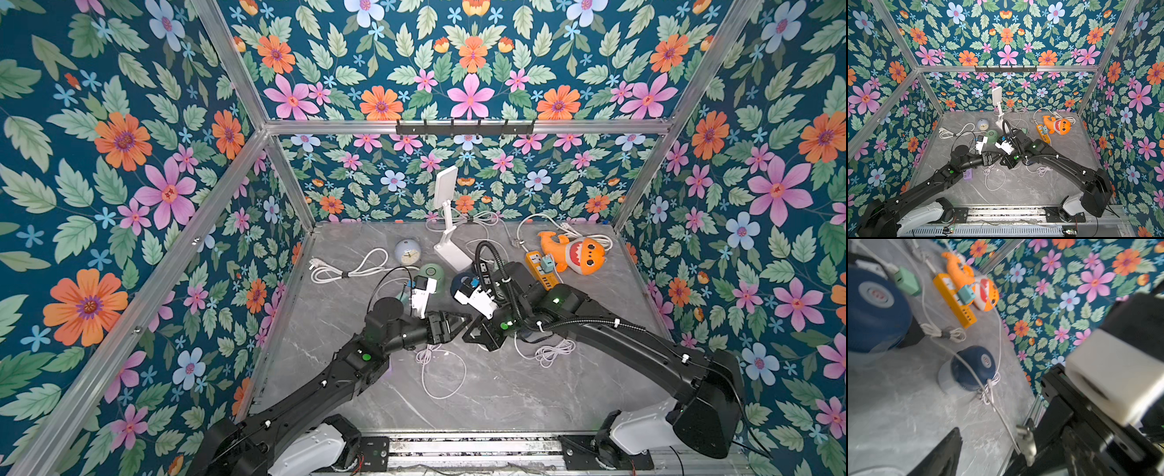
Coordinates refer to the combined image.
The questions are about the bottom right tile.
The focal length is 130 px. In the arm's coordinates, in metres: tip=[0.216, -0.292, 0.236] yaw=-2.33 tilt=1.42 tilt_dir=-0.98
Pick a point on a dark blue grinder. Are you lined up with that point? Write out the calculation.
Dark blue grinder: at (868, 306)
Spot straight below the gripper: (1014, 433)
Offset right in the picture ≈ -0.129 m
Offset up in the picture ≈ 0.105 m
Picture right, in the arm's axes = (cos(yaw), sin(yaw)) = (cos(-2.33), sin(-2.33)) = (-0.688, -0.725)
Picture up, in the arm's axes = (-sin(yaw), cos(yaw)) = (0.725, -0.688)
Move = offset right * picture right + offset up * picture up = -0.129 * (-0.688, -0.725) + 0.105 * (0.725, -0.688) = (0.165, 0.021) m
New position = tip + move = (0.216, -0.292) + (0.165, 0.021) = (0.381, -0.271) m
Length of the move = sqrt(0.165^2 + 0.021^2) = 0.166 m
Lined up (within 0.02 m)? 0.166 >= 0.02, so no
